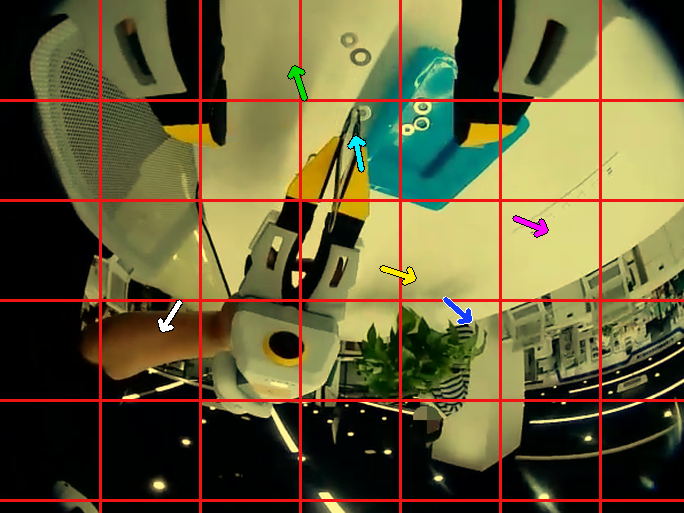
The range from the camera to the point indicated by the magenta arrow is 0.37 m.
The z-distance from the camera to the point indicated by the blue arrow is 1.12 m.
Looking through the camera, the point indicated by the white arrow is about 0.21 m away.
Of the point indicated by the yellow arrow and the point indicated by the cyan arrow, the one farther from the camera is the point indicated by the yellow arrow.
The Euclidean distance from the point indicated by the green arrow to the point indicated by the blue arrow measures 1.30 m.
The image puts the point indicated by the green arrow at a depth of 0.18 m.
